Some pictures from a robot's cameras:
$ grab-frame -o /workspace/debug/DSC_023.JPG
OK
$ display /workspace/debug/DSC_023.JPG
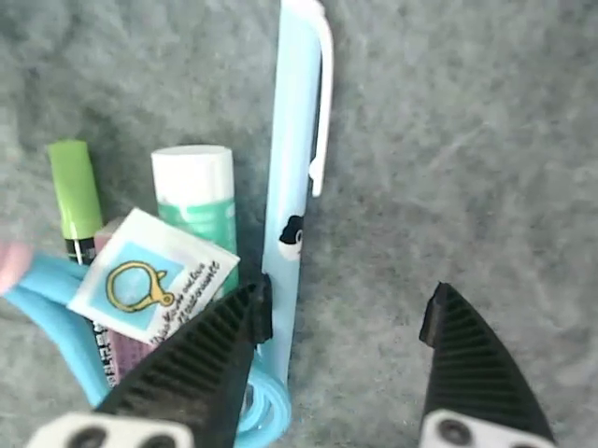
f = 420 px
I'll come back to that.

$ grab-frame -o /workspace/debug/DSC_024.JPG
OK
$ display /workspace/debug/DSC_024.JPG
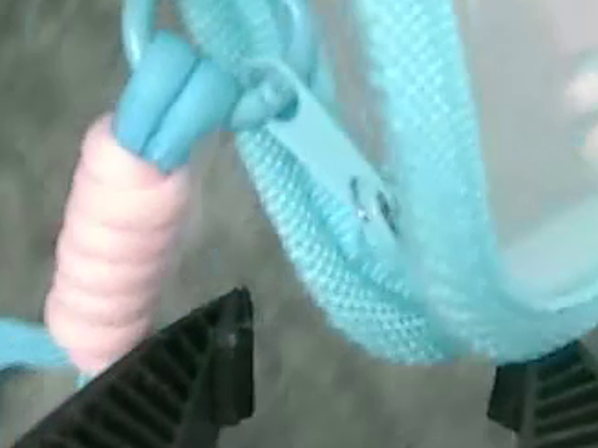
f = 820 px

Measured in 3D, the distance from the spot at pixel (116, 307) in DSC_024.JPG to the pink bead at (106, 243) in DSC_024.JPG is 0.5 inches.
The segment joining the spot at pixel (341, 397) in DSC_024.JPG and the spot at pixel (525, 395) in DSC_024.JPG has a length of 2.8 inches.
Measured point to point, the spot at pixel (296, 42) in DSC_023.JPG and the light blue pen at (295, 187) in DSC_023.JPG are 1.4 inches apart.
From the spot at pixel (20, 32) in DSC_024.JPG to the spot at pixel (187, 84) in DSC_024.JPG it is 2.7 inches.
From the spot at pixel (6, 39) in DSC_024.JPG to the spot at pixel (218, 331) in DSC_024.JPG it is 3.2 inches.
